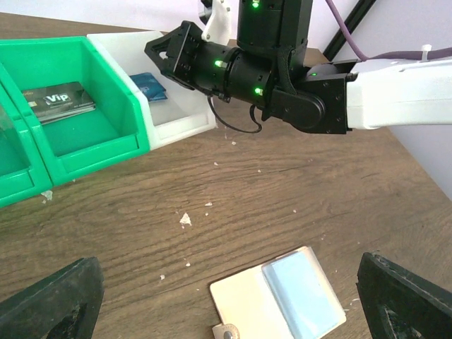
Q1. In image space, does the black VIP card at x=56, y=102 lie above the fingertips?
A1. yes

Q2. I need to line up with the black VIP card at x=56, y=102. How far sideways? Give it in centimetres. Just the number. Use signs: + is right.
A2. -23.9

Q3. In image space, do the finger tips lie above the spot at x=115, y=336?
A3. yes

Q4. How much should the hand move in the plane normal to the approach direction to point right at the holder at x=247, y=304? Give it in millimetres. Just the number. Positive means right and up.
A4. (+21, -202)

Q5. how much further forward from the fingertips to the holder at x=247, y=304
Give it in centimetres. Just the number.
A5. 15.4

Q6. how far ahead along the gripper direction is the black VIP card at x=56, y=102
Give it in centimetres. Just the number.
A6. 31.2

